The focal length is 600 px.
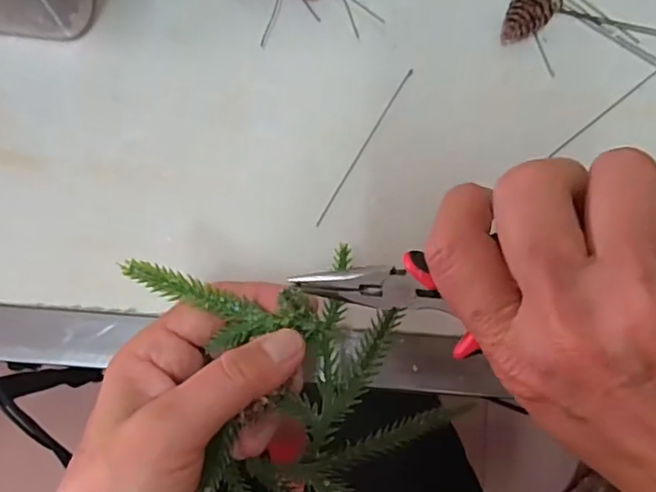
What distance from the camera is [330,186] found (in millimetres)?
328

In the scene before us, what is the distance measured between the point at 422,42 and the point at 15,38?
0.727 ft

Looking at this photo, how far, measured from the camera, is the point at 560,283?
168 millimetres

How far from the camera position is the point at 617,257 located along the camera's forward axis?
0.538ft

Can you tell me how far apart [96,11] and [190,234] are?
0.439 ft

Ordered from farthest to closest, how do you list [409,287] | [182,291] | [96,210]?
[96,210]
[182,291]
[409,287]

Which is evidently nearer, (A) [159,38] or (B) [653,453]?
(B) [653,453]

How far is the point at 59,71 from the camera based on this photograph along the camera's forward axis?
0.338 meters

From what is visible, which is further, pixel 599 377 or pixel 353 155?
pixel 353 155

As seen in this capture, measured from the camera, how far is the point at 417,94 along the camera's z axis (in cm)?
33.8

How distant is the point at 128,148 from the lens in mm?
331

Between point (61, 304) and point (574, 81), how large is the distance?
0.299m

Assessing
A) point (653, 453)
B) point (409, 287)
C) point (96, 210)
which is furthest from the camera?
point (96, 210)

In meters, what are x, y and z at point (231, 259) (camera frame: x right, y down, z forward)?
(-0.051, 0.008, 0.319)

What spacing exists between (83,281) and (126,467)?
0.144 m

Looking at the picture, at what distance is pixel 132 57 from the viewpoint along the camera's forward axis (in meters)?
0.340

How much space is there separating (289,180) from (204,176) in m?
0.046

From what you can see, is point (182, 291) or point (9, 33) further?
point (9, 33)

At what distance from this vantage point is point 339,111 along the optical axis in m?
0.337

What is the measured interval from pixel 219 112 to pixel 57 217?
10.3cm

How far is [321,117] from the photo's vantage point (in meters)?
0.336

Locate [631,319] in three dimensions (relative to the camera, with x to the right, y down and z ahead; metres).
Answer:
(0.079, 0.020, 0.155)

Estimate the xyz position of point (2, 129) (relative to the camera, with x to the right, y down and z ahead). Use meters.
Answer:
(-0.174, -0.061, 0.330)
